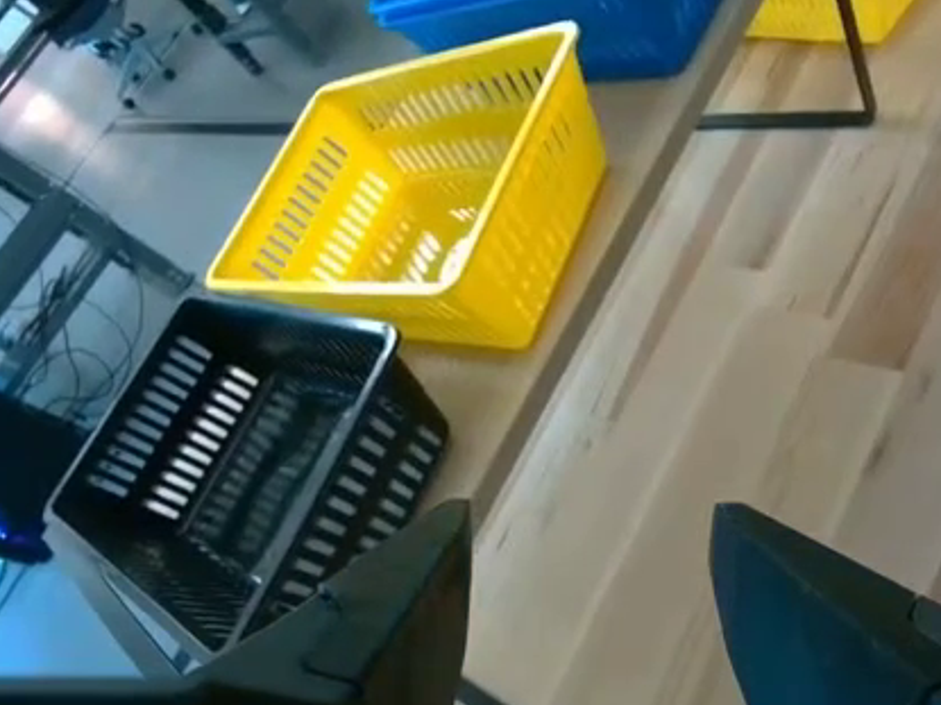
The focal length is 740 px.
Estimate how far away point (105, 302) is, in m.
3.169
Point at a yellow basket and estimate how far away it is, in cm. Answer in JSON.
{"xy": [413, 214], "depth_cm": 38.1}
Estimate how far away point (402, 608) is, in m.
0.070
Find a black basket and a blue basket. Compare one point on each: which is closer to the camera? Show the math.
Black basket: at (257, 461), depth ≈ 34.5 cm
Blue basket: at (640, 30), depth ≈ 28.8 cm
Depths: 28.8 < 34.5
Answer: blue basket
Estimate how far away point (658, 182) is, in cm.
29.2
